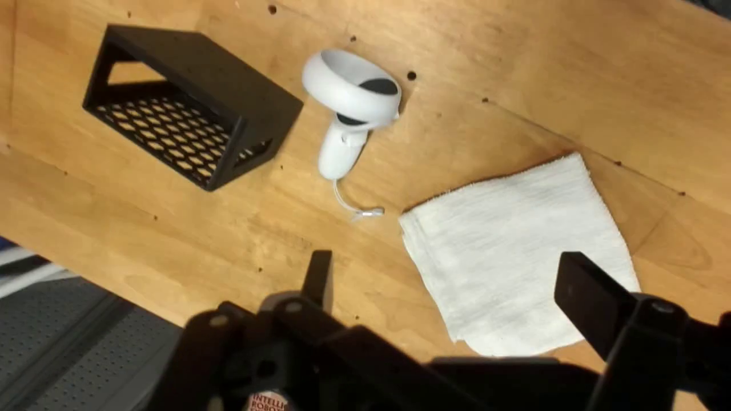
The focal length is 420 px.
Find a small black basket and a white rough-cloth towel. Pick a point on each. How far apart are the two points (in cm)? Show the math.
Small black basket: pixel (201, 141), depth: about 42.0 cm
White rough-cloth towel: pixel (491, 233), depth: about 45.2 cm
Offset across the image: about 31.4 cm
Depth offset = 45.2 - 42.0 = 3.2 cm
Total distance = sqrt(offset across the image^2 + depth offset^2) = sqrt(31.4^2 + 3.2^2) = 31.6 cm
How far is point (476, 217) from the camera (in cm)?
45.0
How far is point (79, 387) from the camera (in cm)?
105.3
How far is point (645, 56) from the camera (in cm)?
37.8
